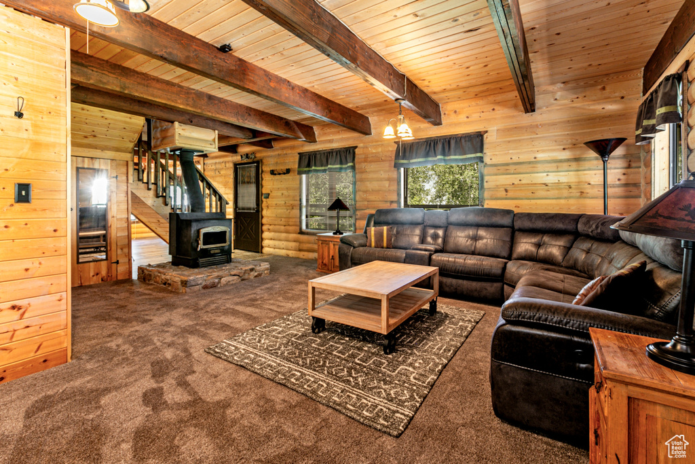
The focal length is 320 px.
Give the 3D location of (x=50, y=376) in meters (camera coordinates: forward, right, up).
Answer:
(2.01, -1.84, -0.90)

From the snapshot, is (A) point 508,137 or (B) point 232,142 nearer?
(A) point 508,137

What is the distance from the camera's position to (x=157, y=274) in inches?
170

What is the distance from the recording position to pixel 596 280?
6.11ft

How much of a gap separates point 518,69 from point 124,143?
5.00m

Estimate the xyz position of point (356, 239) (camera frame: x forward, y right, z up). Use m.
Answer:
(4.66, 0.13, -0.11)

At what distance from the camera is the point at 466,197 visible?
15.8 feet

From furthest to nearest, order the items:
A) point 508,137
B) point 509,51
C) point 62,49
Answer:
point 508,137, point 509,51, point 62,49

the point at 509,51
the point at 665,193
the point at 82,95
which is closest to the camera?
the point at 665,193

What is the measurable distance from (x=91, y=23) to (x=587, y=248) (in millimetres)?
4464

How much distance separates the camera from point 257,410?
1.69 meters

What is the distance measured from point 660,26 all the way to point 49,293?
5.05 metres

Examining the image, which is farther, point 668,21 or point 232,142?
point 232,142

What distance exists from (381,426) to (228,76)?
10.4ft

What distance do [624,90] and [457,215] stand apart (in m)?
2.26

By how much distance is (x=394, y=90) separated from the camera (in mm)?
3465

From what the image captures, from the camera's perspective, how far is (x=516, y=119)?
430cm

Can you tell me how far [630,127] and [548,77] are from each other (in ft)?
3.51

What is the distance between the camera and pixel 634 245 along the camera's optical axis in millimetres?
2373

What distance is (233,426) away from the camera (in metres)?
1.56

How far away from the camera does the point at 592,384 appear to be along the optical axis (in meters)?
1.36

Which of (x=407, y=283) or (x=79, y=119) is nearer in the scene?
(x=407, y=283)

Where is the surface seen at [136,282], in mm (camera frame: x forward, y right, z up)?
(4477, -2905, -702)
